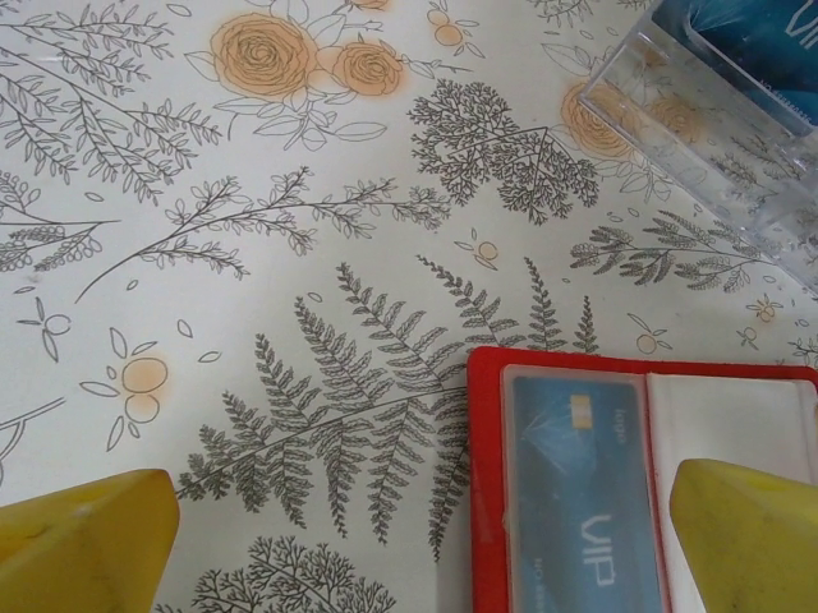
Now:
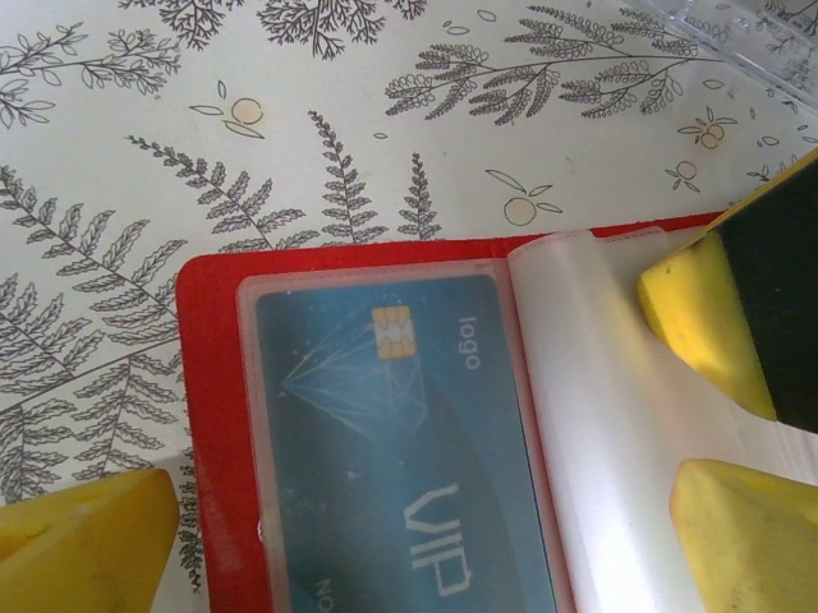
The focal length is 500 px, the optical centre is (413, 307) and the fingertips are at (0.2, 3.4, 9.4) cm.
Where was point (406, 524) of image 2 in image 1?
[582, 534]
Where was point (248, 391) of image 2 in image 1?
[504, 434]
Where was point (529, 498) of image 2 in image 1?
[649, 535]
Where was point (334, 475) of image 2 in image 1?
[546, 494]
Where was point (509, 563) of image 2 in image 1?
[636, 573]
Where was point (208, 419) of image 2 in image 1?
[481, 447]
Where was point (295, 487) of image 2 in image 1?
[526, 497]
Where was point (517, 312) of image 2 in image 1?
[647, 412]
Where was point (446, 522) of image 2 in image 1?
[603, 538]
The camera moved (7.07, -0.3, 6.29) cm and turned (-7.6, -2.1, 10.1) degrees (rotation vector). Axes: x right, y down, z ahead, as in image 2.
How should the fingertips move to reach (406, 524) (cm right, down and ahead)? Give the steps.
Same point in image 1: (582, 534)
Lens distortion: small
Corrected for the turn = (582, 534) rotated by (7.6, 2.1, -10.1) degrees = (625, 428)
Disparity in x = 625 - 406 = 219 px
Pixels from centre = 625 - 413 = 212 px
Depth = (focal length · move right - pixels from centre · move ahead) / disparity = (500 · 7.07 - 212 · 6.29) / 219 = (3535 - 1333.48) / 219 = 2201.52 / 219 = 10.1 cm
Right of the camera = (x - centre x) · depth / focal length = (406 - 413) · 10.1 / 500 = -0.1 cm
Down from the camera = (y - centre y) · depth / focal length = (524 - 307) · 10.1 / 500 = 4.4 cm
Offset = (right, down, depth) - fingertips = (-0.1, 4.4, 10.1) - (0.2, 3.4, 9.4) = (-0.3, 1.0, 0.7) cm
Would closing now pinch that exact spot? maybe
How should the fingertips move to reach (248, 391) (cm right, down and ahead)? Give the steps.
Same point in image 1: (504, 434)
Lens distortion: small
Corrected for the turn = (504, 434) rotated by (7.6, 2.1, -10.1) degrees = (536, 347)
Disparity in x = 536 - 248 = 288 px
Pixels from centre = 536 - 413 = 123 px
Depth = (focal length · move right - pixels from centre · move ahead) / disparity = (500 · 7.07 - 123 · 6.29) / 288 = (3535 - 773.67) / 288 = 2761.33 / 288 = 9.6 cm
Right of the camera = (x - centre x) · depth / focal length = (248 - 413) · 9.6 / 500 = -3.2 cm
Down from the camera = (y - centre y) · depth / focal length = (391 - 307) · 9.6 / 500 = 1.6 cm
Offset = (right, down, depth) - fingertips = (-3.2, 1.6, 9.6) - (0.2, 3.4, 9.4) = (-3.4, -1.8, 0.2) cm
Would closing now pinch that exact spot? maybe
